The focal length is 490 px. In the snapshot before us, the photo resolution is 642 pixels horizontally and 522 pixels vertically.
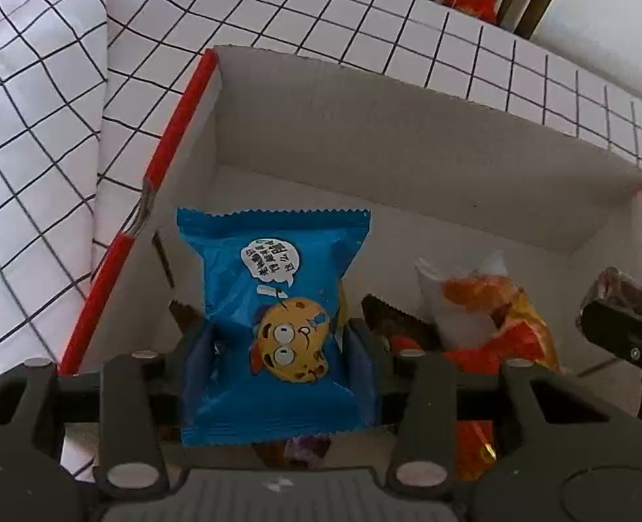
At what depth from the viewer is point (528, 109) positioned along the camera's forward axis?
1.317 ft

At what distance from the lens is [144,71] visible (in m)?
0.360

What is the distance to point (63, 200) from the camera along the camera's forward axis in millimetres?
300

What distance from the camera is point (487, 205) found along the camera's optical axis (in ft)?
1.017

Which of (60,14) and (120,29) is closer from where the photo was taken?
(60,14)

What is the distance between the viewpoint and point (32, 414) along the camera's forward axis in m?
0.069

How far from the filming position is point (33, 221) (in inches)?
11.40

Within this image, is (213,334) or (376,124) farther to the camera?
(376,124)

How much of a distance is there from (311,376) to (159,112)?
283mm

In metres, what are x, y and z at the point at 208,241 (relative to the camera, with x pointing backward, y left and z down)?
(-0.149, 0.035, -0.006)

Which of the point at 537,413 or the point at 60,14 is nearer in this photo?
the point at 537,413

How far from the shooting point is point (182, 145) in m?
0.226

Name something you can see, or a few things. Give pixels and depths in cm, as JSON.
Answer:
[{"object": "red-rimmed cardboard box", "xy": [415, 144], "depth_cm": 27.9}, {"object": "brown snack", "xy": [618, 295], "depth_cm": 18.7}, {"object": "blue cookie packet", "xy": [277, 315], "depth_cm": 13.9}]

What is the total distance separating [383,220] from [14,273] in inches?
9.71

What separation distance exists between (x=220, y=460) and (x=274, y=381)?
12.9cm

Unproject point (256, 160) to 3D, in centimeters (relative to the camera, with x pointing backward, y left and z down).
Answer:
(-31.7, 4.2, -6.6)

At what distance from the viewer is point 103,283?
0.183 m

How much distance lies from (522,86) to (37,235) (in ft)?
1.397
